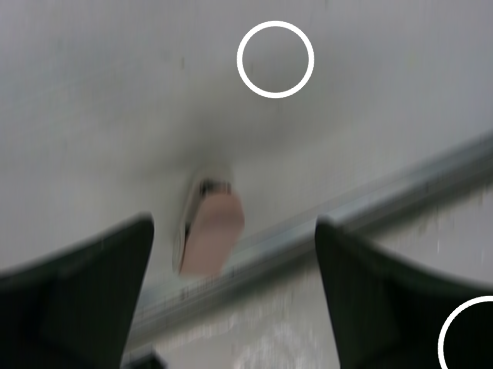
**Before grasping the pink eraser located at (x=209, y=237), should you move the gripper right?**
no

